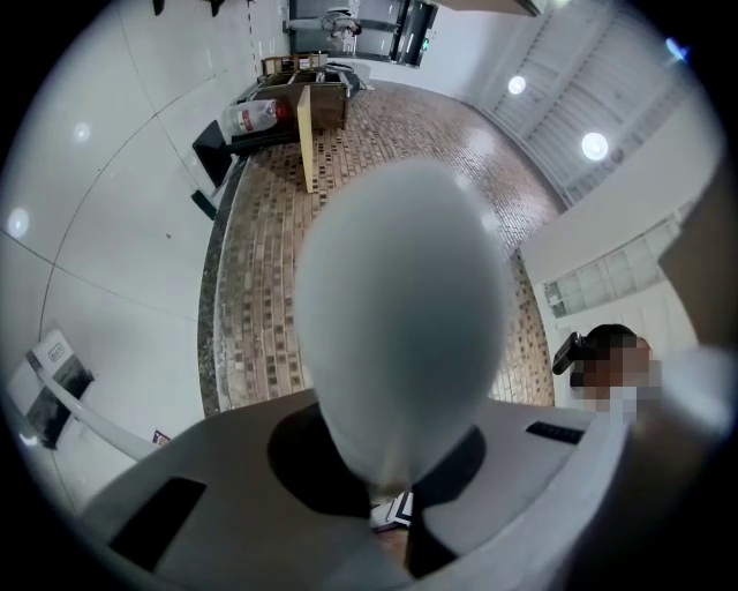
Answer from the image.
Seen from the camera, the spot at (409, 150) lies at a depth of 153.2 centimetres.
The distance from the spot at (409, 150) to the spot at (514, 285) is 167.0 centimetres.
Of the spot at (228, 402) and the spot at (514, 285), the camera is closer to the spot at (228, 402).
The camera sees the spot at (325, 197) at a depth of 113.9 centimetres.
Of the spot at (279, 199) and the spot at (242, 248), the camera is farther from the spot at (279, 199).
The z-distance from the camera to the spot at (321, 195) is 114.0 centimetres.
